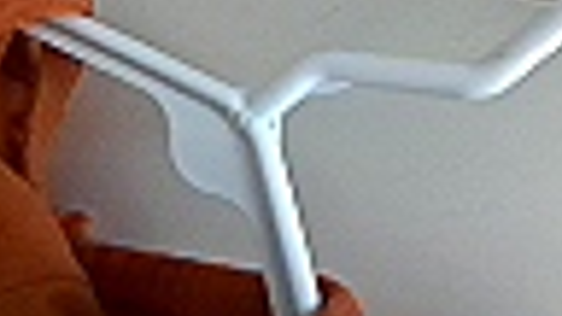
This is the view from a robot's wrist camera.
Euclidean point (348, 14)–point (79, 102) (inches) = 4
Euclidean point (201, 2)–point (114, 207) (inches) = 3
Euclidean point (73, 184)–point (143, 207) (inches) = 1
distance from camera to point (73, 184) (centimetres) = 20
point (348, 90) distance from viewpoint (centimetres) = 18
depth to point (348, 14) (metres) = 0.18
